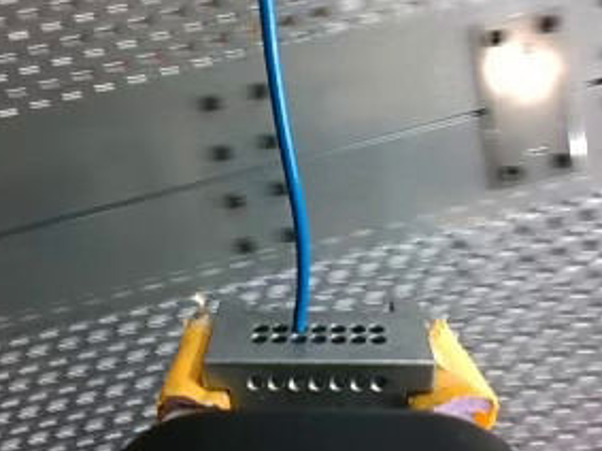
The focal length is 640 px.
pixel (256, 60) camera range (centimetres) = 38.4
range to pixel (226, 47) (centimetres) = 38.3
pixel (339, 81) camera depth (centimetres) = 38.7
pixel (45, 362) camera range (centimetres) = 42.2
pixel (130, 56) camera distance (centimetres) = 38.4
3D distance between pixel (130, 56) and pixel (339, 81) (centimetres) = 12.4
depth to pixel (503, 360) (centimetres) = 42.4
